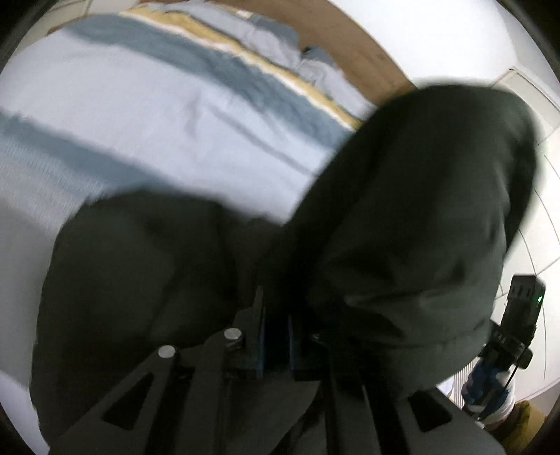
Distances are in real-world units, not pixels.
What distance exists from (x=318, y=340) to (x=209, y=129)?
0.322 m

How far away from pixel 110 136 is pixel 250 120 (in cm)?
25.6

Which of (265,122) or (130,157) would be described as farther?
(265,122)

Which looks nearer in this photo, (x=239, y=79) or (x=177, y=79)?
(x=177, y=79)

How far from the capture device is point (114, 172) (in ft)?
0.586

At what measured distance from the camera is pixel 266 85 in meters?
0.508

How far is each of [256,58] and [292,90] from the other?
0.232m

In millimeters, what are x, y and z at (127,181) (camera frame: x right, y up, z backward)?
(-161, 59, -186)

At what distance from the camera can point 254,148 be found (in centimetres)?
33.1

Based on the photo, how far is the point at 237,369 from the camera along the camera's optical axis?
6.2cm

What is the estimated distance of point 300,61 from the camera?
0.779 metres

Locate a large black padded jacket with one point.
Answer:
(413, 217)

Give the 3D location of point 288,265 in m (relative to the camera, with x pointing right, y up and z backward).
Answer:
(0.005, -0.015, -0.107)

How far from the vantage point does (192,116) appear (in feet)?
0.926

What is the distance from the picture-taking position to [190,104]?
0.291m

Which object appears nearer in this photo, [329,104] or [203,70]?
[203,70]

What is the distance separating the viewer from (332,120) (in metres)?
0.719

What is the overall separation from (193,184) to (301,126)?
36.3cm
